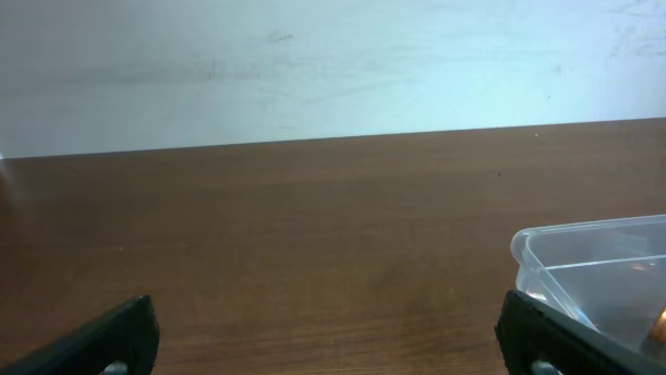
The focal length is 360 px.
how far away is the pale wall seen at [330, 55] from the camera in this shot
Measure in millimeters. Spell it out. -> Five hundred sixty-six millimetres
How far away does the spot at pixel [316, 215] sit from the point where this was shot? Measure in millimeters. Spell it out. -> Four hundred thirty-two millimetres
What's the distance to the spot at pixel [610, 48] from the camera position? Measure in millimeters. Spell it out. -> Five hundred seventy-nine millimetres
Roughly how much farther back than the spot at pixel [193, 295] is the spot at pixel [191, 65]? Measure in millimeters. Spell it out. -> Two hundred thirty-nine millimetres
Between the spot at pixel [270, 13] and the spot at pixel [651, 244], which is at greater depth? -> The spot at pixel [270, 13]
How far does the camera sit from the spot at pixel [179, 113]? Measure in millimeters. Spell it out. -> Six hundred two millimetres
